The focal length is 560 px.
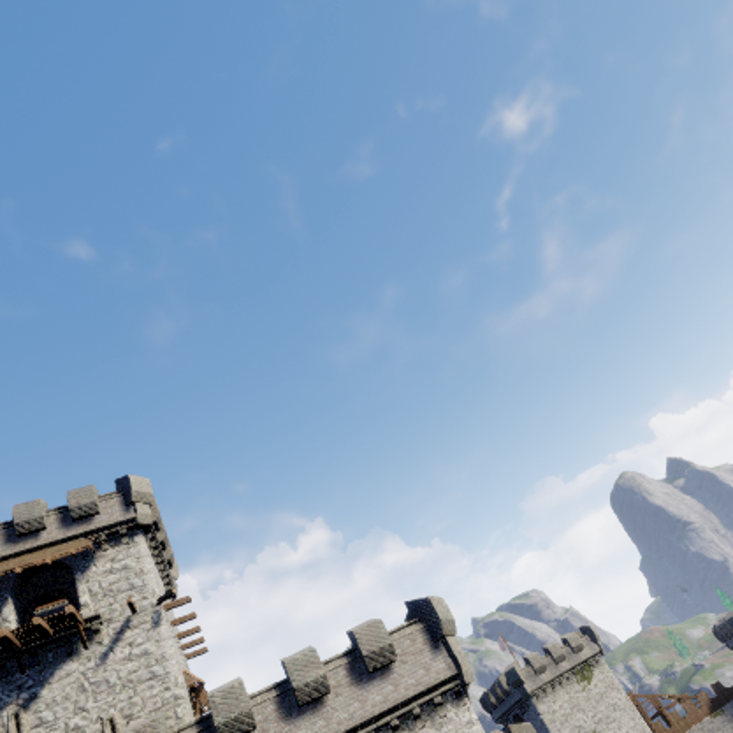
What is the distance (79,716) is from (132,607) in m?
5.02

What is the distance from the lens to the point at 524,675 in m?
51.9

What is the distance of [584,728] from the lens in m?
49.0

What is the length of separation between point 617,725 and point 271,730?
4600 centimetres

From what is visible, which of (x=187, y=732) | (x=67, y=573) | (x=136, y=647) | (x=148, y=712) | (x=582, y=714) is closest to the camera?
(x=187, y=732)

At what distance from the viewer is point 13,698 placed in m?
25.8

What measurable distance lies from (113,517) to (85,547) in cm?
202

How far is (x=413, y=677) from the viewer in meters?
22.1

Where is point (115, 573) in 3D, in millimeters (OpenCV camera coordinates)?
(-13187, 11299, 30399)

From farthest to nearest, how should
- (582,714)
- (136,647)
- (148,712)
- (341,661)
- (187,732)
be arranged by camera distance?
(582,714) > (136,647) > (148,712) > (341,661) > (187,732)

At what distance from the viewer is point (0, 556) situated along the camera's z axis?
3012 cm

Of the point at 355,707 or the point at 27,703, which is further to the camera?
the point at 27,703

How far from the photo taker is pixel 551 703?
5050 centimetres

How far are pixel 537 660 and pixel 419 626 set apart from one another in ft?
123

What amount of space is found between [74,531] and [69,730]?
10.0m

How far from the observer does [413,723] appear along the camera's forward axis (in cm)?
2119

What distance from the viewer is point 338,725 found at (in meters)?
20.7

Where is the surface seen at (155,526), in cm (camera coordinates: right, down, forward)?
(-1273, 1013, 3518)

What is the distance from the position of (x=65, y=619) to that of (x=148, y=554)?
5.10 meters

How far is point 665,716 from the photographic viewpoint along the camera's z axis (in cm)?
5259

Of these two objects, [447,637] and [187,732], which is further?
[447,637]

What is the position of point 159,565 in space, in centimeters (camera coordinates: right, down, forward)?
(-1290, 1285, 3587)

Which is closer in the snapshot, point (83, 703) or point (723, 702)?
point (83, 703)
